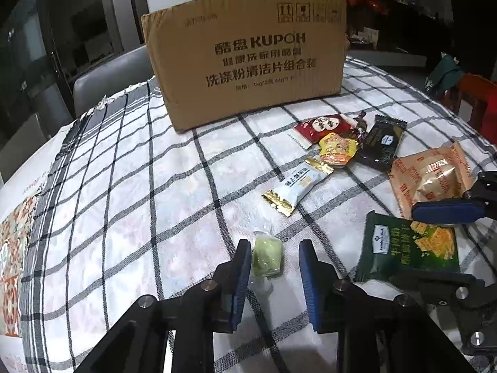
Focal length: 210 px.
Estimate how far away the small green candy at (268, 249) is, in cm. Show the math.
Real size ~ 2.8 cm
Endpoints: (267, 277), (269, 234)
Size in the image = sqrt((269 - 267)**2 + (277 - 234)**2) = 43 px
Distance = focal length * real size / size in the image = 210 * 2.8 / 43 = 13.7 cm
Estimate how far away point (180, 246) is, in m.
0.143
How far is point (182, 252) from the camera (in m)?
0.140
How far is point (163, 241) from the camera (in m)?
0.146
